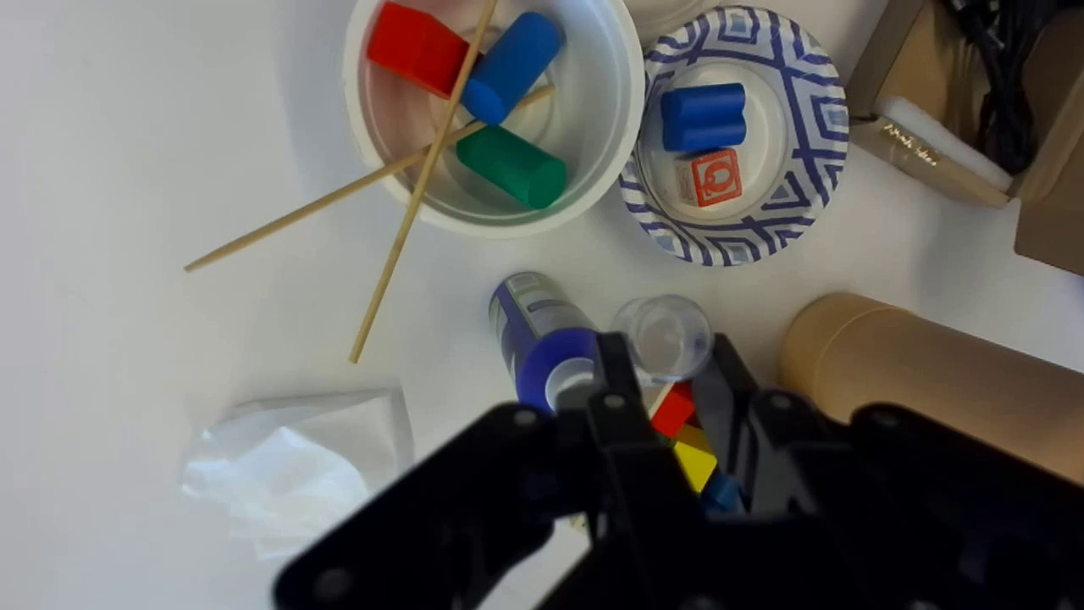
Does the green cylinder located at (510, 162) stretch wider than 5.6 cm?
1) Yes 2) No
2

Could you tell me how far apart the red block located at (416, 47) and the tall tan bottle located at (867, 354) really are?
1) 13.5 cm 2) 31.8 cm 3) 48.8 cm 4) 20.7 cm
2

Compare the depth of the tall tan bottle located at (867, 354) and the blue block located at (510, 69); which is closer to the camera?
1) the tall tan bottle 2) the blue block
2

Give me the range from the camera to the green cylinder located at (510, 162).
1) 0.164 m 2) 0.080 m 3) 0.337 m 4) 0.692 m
3

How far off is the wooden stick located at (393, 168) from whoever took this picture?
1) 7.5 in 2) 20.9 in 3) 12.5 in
3

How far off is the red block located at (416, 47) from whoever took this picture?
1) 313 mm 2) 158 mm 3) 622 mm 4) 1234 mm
1

